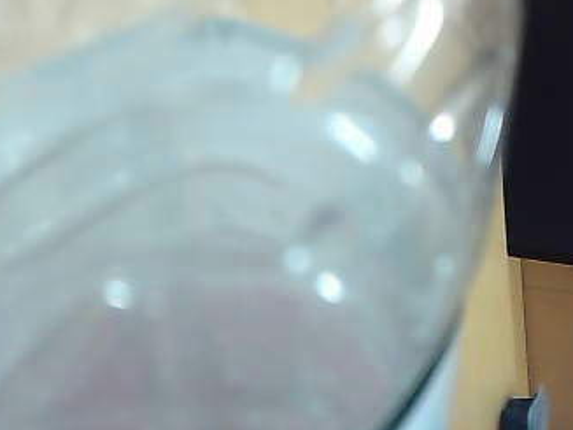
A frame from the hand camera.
Find the distance between pixel (566, 93) and the camera. Tell me briefly.
=> The z-distance from the camera to pixel (566, 93) is 1070 millimetres.
Find the distance between pixel (566, 50) and the camera. Tell me briefly.
=> The z-distance from the camera to pixel (566, 50) is 1084 millimetres.
Find the distance between pixel (558, 127) and the camera. Tell me briefly.
=> The z-distance from the camera to pixel (558, 127) is 1063 millimetres.
Find the distance between pixel (531, 374) and the camera. Tell me briefly.
=> The z-distance from the camera to pixel (531, 374) is 1597 millimetres.
Find the distance between pixel (563, 325) and the camera. Tell me briefly.
=> The z-distance from the camera to pixel (563, 325) is 1513 millimetres.
Find the distance between pixel (554, 92) and the camera. Tell me briefly.
=> The z-distance from the camera to pixel (554, 92) is 1073 millimetres.
How far back from the lens is pixel (558, 88)? Tell me briefly.
=> The camera is separated from pixel (558, 88) by 1074 millimetres.
In three-dimensional space, how far apart are pixel (558, 88) and pixel (563, 325)? Tell me briefly.
=> The estimated distance from pixel (563, 325) to pixel (558, 88) is 595 millimetres.
